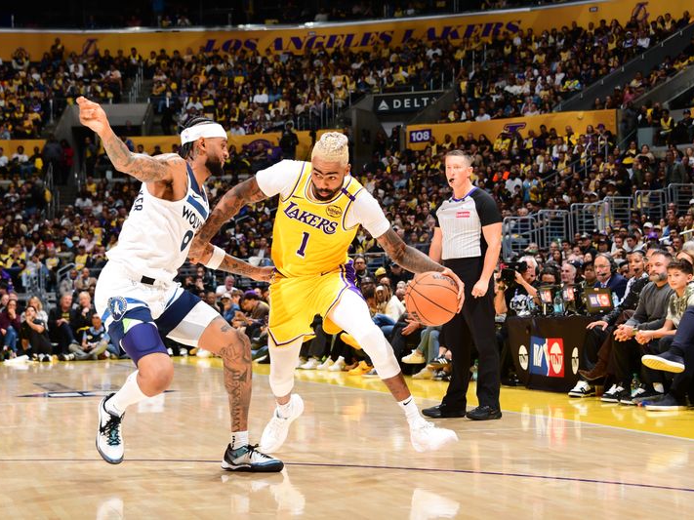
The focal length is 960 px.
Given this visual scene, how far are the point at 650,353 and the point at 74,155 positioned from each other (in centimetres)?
2549

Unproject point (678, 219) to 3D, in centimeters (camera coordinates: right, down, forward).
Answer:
(567, -70, 1643)

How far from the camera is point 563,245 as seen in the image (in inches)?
672

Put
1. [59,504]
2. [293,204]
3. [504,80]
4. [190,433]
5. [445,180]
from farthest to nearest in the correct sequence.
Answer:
[504,80], [445,180], [190,433], [293,204], [59,504]

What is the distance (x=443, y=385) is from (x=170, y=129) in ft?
70.5

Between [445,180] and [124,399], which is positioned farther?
[445,180]

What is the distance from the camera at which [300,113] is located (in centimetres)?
3045

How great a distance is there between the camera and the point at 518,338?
10839 mm

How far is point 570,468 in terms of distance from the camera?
5475 mm

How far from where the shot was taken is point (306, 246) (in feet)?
19.2

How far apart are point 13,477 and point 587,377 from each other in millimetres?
5837

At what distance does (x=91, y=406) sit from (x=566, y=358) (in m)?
4.87

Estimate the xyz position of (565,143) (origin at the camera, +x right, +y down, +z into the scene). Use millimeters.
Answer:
(5274, -2802, 23196)

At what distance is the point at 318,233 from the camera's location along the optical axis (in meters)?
5.79

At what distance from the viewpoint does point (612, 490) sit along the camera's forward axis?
4.81m

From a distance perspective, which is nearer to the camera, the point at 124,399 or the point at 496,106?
the point at 124,399

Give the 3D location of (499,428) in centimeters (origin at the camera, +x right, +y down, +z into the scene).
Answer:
(115, 128, 726)

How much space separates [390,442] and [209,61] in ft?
95.3

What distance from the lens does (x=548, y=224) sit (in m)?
19.7

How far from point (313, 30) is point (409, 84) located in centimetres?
550

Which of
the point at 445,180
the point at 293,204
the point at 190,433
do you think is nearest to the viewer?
the point at 293,204

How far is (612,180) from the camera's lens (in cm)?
2016

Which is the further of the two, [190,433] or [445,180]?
[445,180]
